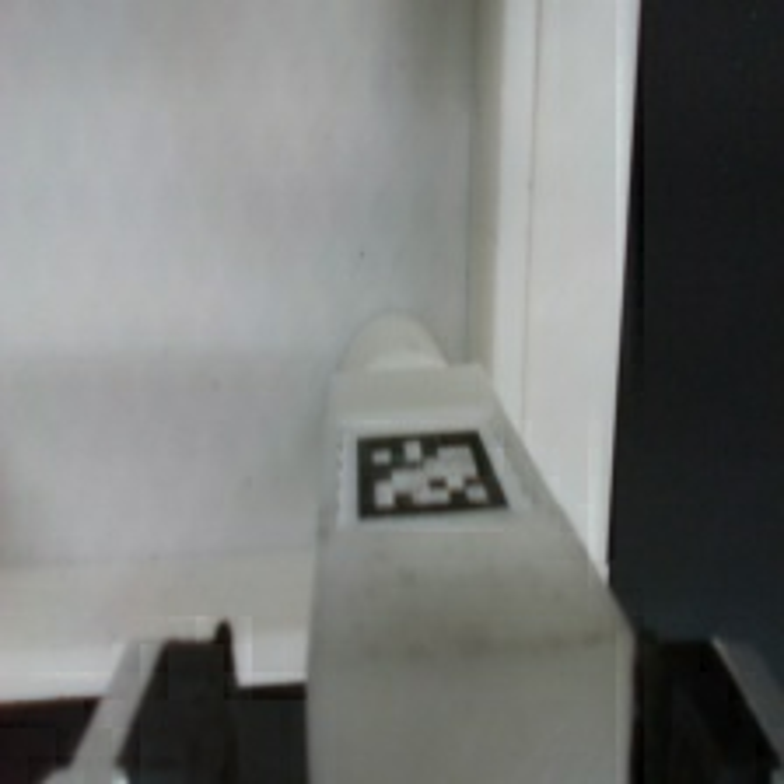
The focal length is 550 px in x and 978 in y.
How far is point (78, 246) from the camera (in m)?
0.131
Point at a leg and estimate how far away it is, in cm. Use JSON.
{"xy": [439, 579], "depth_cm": 6.3}
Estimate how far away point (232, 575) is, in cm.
13.8
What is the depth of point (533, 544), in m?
0.068
